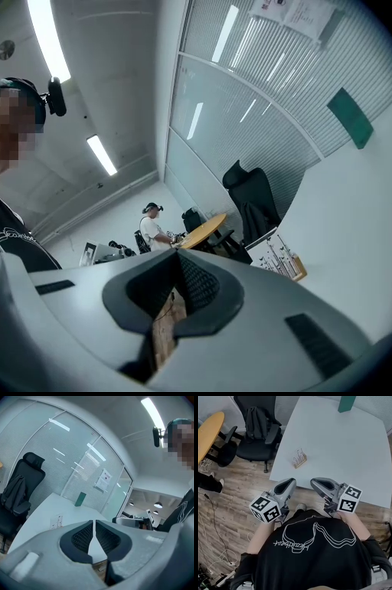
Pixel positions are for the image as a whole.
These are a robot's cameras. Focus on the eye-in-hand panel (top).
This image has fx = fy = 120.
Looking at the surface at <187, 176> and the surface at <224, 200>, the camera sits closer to the surface at <224, 200>.
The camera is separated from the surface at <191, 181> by 7 feet.
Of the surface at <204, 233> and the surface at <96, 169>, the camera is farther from the surface at <96, 169>.
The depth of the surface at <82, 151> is 6 feet.
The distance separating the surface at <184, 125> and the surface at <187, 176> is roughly 3 feet.
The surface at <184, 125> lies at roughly 5 feet from the camera.
